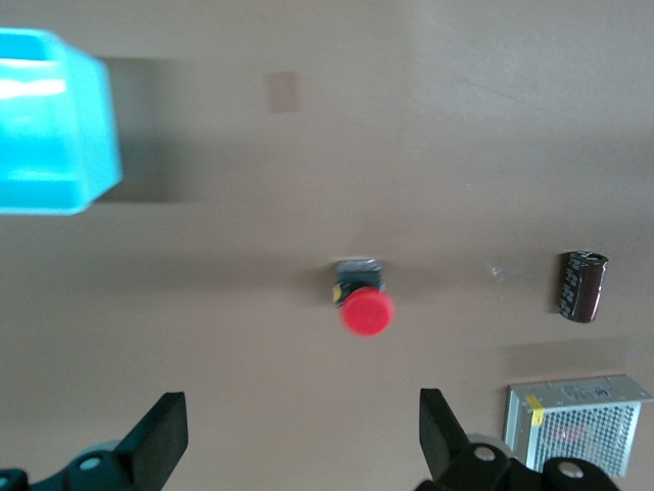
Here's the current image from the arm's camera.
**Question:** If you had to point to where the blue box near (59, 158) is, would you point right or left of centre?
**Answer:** left

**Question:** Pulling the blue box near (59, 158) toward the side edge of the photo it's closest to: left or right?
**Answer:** left

